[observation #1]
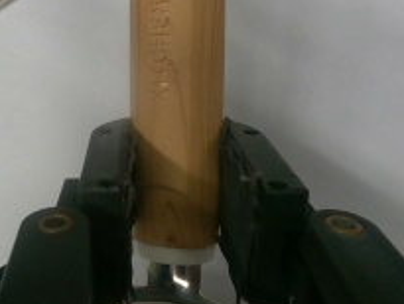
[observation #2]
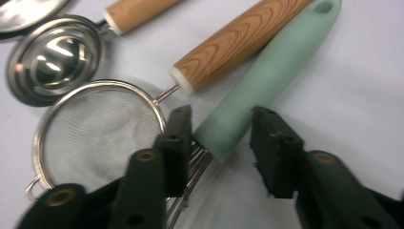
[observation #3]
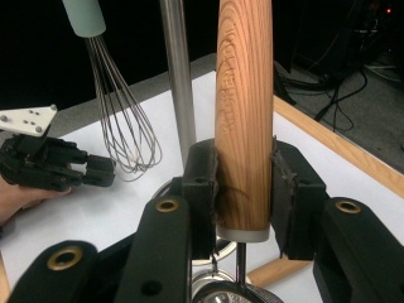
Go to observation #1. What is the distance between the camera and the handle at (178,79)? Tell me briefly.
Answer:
9.3cm or so.
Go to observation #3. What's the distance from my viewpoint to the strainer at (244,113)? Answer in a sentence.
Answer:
I'd say 9.6cm.
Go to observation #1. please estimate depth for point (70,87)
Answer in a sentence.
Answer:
It's about 15.9cm away.
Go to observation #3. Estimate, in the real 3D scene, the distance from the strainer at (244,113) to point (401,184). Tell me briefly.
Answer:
Best guess: 47.0cm.
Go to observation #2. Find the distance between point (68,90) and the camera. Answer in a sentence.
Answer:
It's 14.1cm away.
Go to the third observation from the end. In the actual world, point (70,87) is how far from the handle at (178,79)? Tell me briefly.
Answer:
Approximately 8.0cm.
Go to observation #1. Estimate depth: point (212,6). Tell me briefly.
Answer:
Estimated at 9.4cm.
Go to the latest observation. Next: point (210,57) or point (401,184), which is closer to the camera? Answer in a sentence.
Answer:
Point (401,184) is nearer the lens.
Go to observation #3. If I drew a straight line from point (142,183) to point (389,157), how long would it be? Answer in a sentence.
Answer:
I'd say 125.6cm.
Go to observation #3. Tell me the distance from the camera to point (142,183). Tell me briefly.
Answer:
44.4cm, roughly.
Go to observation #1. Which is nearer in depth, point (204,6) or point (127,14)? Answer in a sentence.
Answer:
That would be point (204,6).
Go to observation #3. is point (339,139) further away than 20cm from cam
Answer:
yes
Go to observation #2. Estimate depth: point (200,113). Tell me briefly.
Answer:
Roughly 13.6cm from the viewpoint.
